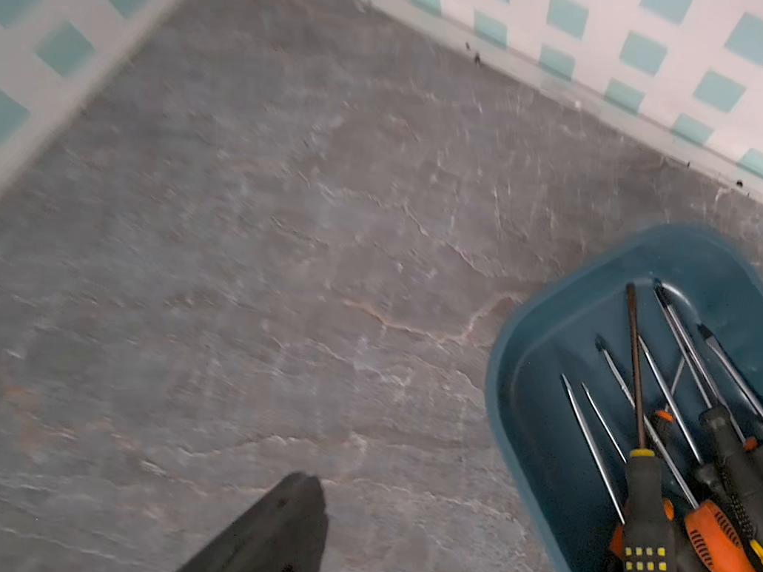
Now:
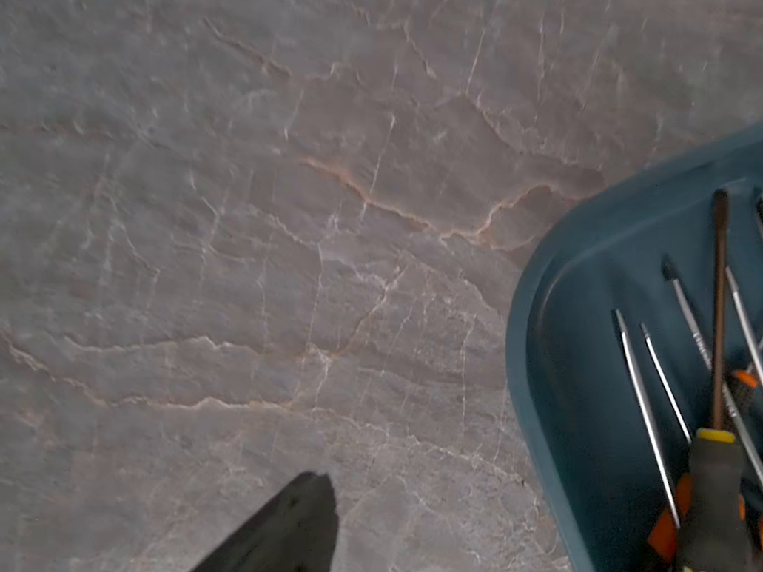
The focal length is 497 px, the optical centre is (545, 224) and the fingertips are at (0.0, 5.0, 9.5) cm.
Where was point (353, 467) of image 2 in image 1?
[386, 521]
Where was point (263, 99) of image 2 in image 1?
[312, 264]
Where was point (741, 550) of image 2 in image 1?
[664, 528]
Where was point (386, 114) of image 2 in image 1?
[395, 263]
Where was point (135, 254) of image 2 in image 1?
[228, 383]
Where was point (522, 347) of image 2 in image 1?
[496, 408]
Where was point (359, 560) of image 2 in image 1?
out of view
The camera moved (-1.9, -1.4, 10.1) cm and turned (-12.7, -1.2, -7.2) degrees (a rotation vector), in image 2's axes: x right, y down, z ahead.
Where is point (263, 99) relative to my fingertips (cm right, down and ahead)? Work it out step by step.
In image 1: (312, 264)
Lens distortion: small
With the camera's turn undone = (312, 264) rotated by (12.7, 1.2, 7.2) degrees = (325, 125)
Disparity in x = 325 - 263 = 62 px
Pixels from centre = 325 - 545 = -220 px
Depth = (focal length · move right - pixels from centre · move ahead) / disparity = (497 · (-1.9) - (-220) · 10.1) / 62 = (-944.3 - (-2222)) / 62 = 1277.7 / 62 = 20.6 cm
Right of the camera ≈ -11.7 cm
Down from the camera ≈ -4.8 cm
Offset = (right, down, depth) - fingertips = (-11.7, -4.8, 20.6) - (0.0, 5.0, 9.5) = (-11.7, -9.8, 11.1) cm
Would closing now pinch that exact spot? no
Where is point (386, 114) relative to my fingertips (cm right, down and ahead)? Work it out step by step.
In image 1: (395, 263)
Lens distortion: small, but non-square pixels can throw off triangulation
Depth by eye ≈ 21.7 cm
Right of the camera ≈ -6.9 cm
Down from the camera ≈ -4.5 cm
Offset = (right, down, depth) - fingertips = (-6.9, -4.5, 21.7) - (0.0, 5.0, 9.5) = (-6.9, -9.5, 12.2) cm
Would closing now pinch that exact spot? no
